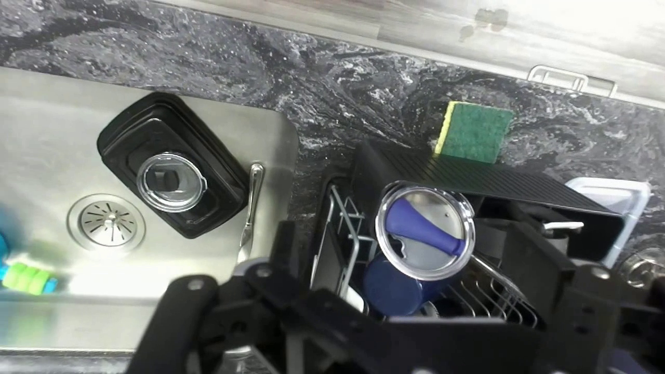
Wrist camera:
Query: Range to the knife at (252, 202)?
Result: 636 mm.
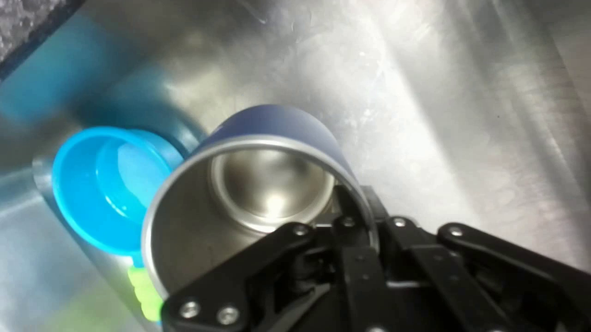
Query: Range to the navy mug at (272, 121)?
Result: 146 mm.
